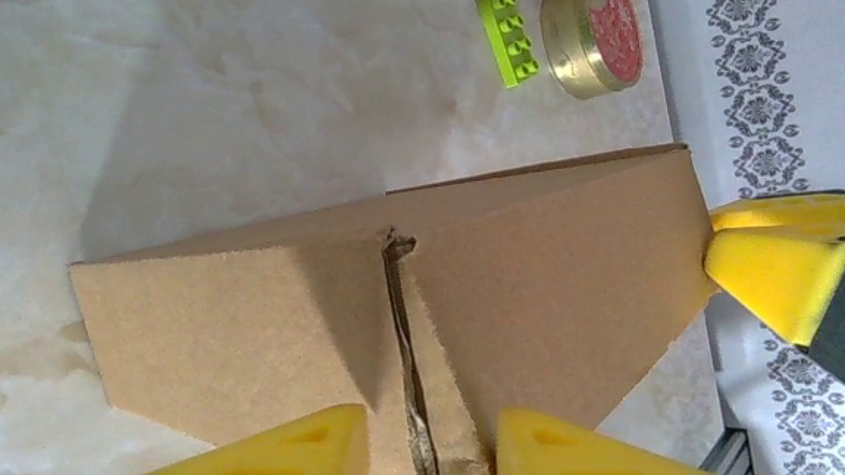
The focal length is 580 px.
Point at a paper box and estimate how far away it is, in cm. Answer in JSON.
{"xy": [554, 263], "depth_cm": 12.2}
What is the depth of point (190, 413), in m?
0.156
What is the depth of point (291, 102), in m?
0.266
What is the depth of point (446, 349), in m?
0.092
